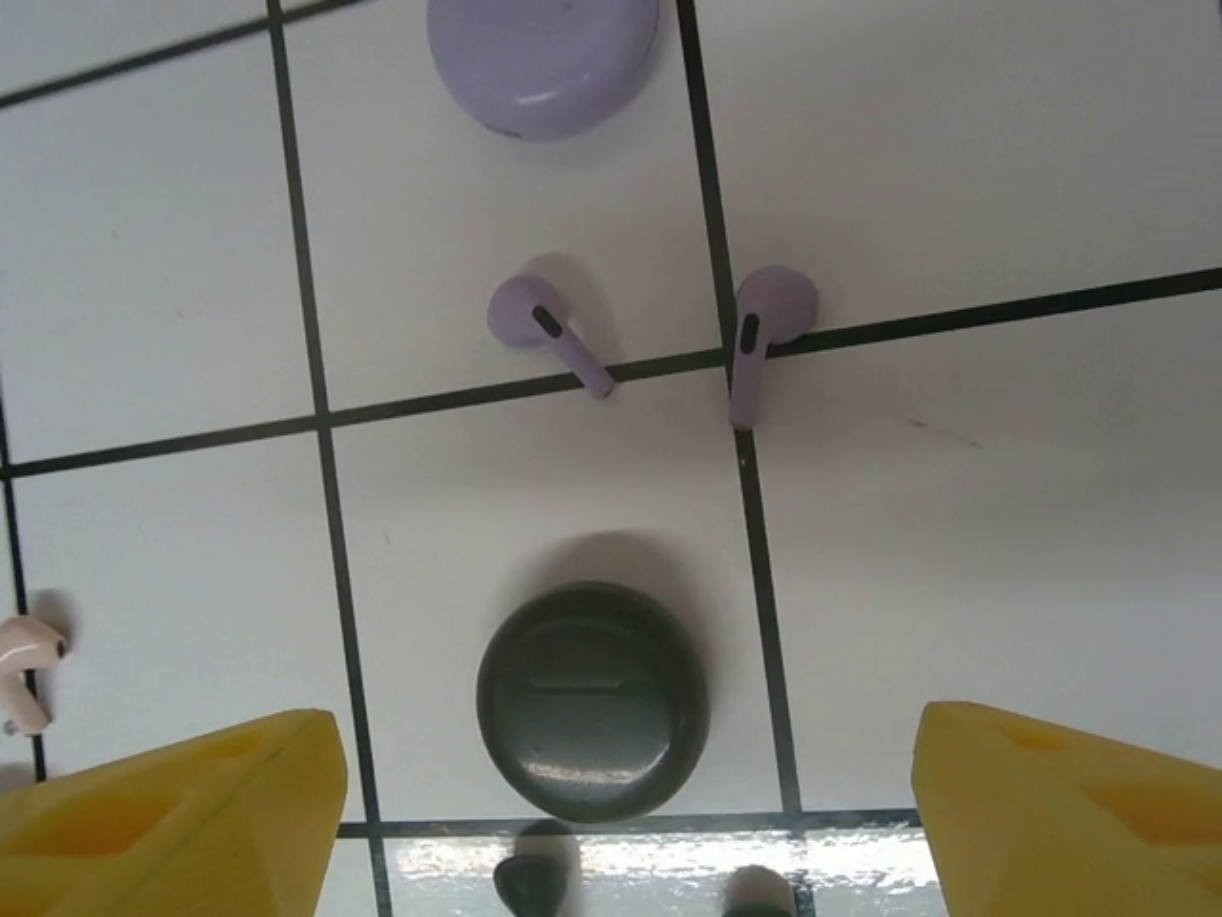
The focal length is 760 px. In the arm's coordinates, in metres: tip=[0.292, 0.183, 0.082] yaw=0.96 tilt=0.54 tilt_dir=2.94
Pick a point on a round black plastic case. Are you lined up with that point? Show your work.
Round black plastic case: at (592, 700)
Where the gripper would land: (697, 640)
Gap right in the picture ≈ -0.021 m
Gap up in the picture ≈ -0.011 m
Picture right, in the arm's axes = (cos(yaw), sin(yaw)) = (cos(0.96), sin(0.96)) = (0.574, 0.819)
Picture up, in the arm's axes = (-sin(yaw), cos(yaw)) = (-0.819, 0.574)
Move = gap right × picture right + gap up × picture up = -0.021 × (0.574, 0.819) + (-0.011) × (-0.819, 0.574) = (-0.003, -0.024) m
Goal = tip + move = (0.292, 0.183) + (-0.003, -0.024) = (0.289, 0.159) m
Distance to move = √((-0.003)² + (-0.024)²) = 0.024 m
Lined up (within 0.02 m)? 0.024 ≥ 0.02, so no
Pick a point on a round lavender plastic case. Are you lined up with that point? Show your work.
Round lavender plastic case: at (545, 58)
Where the gripper would land: (697, 640)
Gap right in the picture ≈ -0.026 m
Gap up in the picture ≈ 0.117 m
Picture right, in the arm's axes = (cos(yaw), sin(yaw)) = (cos(0.96), sin(0.96)) = (0.574, 0.819)
Picture up, in the arm's axes = (-sin(yaw), cos(yaw)) = (-0.819, 0.574)
Move = gap right × picture right + gap up × picture up = -0.026 × (0.574, 0.819) + 0.117 × (-0.819, 0.574) = (-0.111, 0.046) m
Goal = tip + move = (0.292, 0.183) + (-0.111, 0.046) = (0.181, 0.229) m
Distance to move = √((-0.111)² + 0.046²) = 0.120 m
Lined up (within 0.02 m)? 0.120 ≥ 0.02, so no
